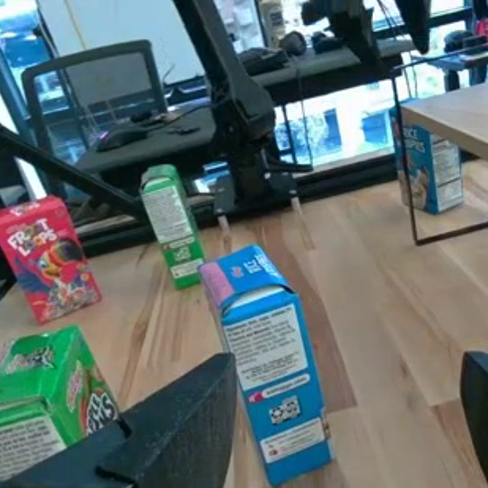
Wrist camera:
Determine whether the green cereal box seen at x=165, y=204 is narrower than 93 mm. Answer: yes
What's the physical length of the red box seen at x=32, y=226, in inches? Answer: Approximately 5.1 in.
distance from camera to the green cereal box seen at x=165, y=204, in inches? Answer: Roughly 21.1 in from the viewpoint.
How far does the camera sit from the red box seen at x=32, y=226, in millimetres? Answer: It's 545 mm away.
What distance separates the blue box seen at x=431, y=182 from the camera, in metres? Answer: Somewhere near 0.585 m.
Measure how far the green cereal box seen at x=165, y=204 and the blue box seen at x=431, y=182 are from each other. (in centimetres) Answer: Estimated: 29.8 cm.
